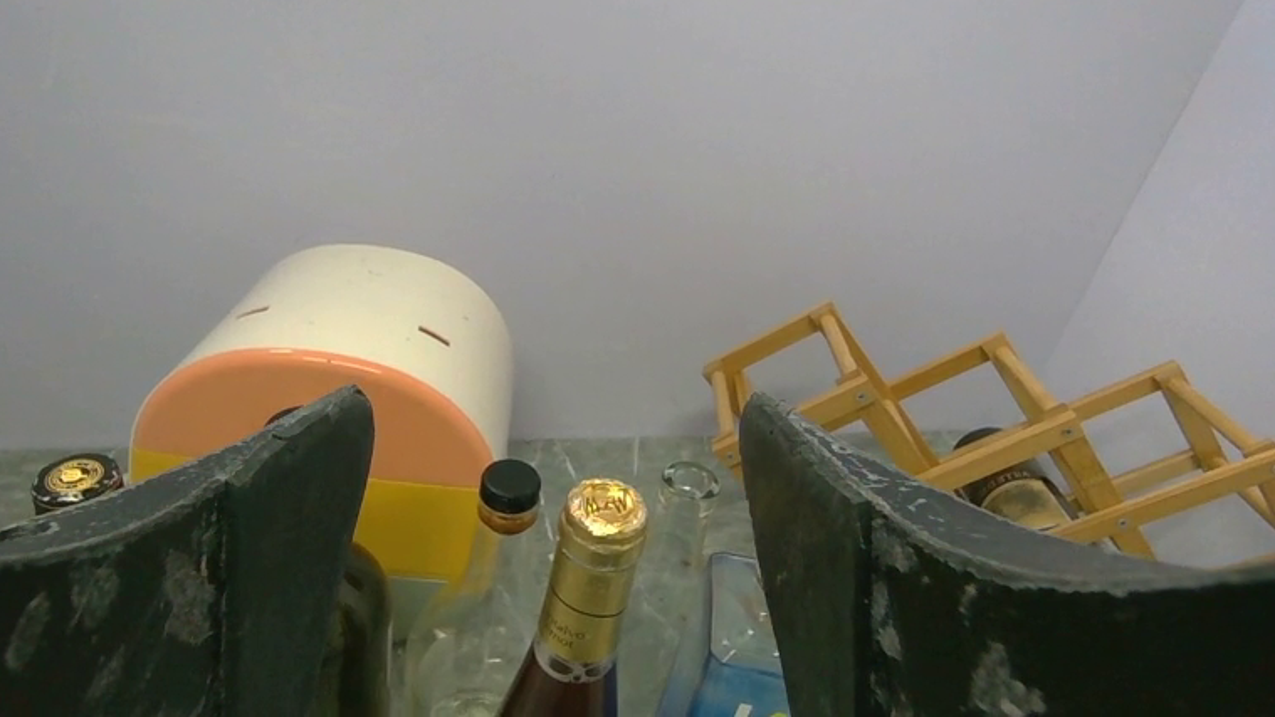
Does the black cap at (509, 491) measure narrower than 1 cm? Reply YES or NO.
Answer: NO
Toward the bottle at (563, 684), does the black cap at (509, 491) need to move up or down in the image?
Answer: down
